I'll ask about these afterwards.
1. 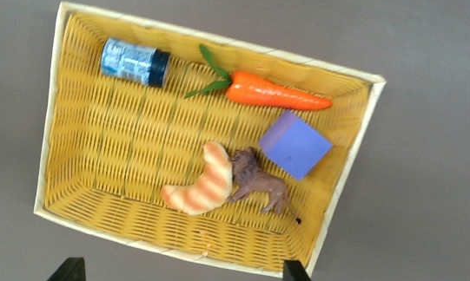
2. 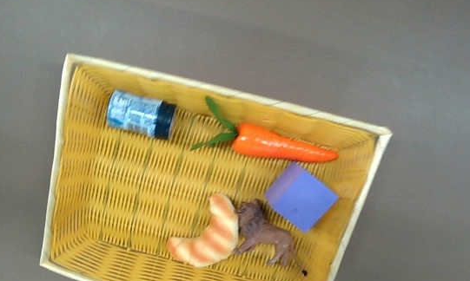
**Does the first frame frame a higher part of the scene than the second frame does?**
no

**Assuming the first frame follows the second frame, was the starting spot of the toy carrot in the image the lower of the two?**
yes

